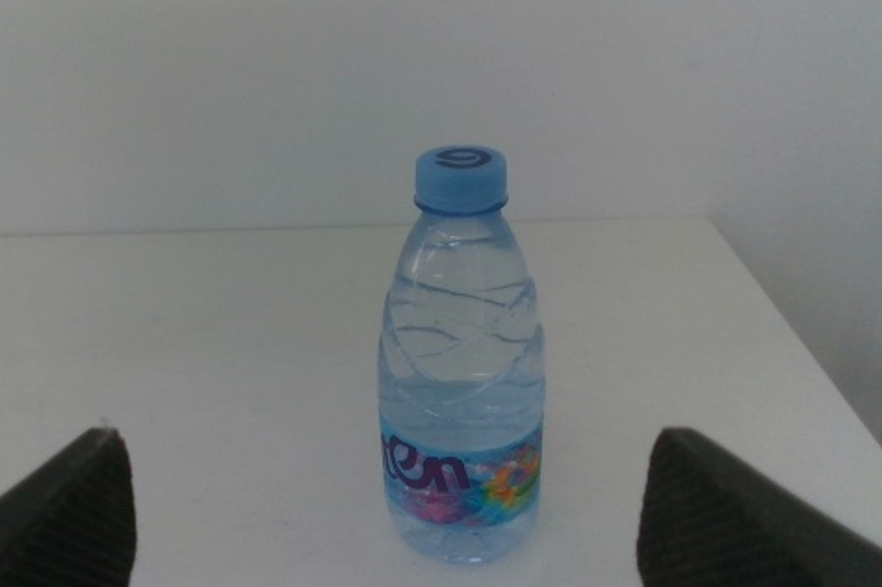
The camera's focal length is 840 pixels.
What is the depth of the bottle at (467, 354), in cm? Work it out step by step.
Real size ≈ 5.9 cm
Edges: (379, 354), (541, 354)
Apparent size = 541 − 379 = 162 px
Depth = focal length × real size / apparent size = 840 × 5.9 / 162 = 30.6 cm
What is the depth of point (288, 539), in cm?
35.4
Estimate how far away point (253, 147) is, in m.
0.618
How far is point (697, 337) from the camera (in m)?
0.479
